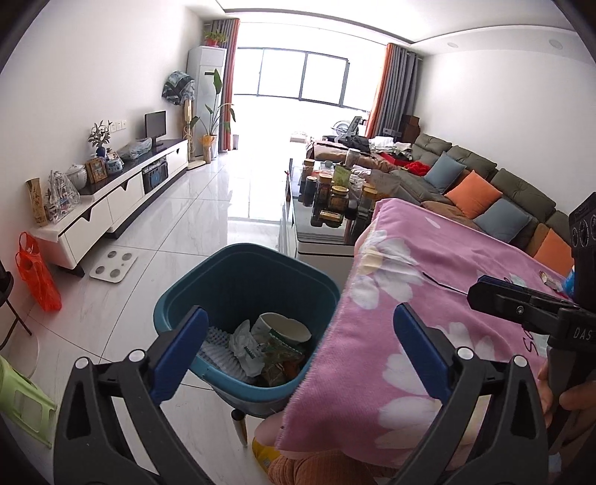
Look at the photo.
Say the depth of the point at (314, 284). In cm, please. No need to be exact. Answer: About 30 centimetres from the camera.
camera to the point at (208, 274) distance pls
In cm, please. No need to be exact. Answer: 29 centimetres from the camera.
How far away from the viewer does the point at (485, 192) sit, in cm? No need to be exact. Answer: Roughly 139 centimetres.
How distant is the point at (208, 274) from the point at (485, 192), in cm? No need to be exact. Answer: Roughly 200 centimetres.
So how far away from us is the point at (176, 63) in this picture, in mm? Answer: The depth is 1915 millimetres.
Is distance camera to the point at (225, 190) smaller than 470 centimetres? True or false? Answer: True.
